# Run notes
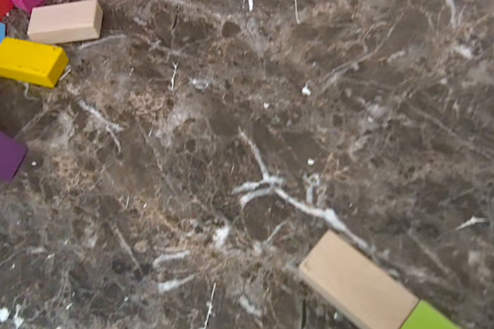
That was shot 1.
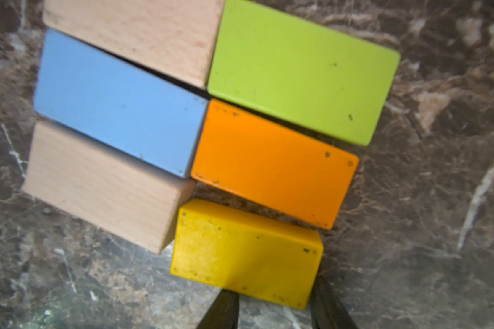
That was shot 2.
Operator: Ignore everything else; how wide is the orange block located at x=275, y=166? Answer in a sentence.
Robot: I'd say 2.9 cm.
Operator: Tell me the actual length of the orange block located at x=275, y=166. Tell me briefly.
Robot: Around 5.7 cm long.
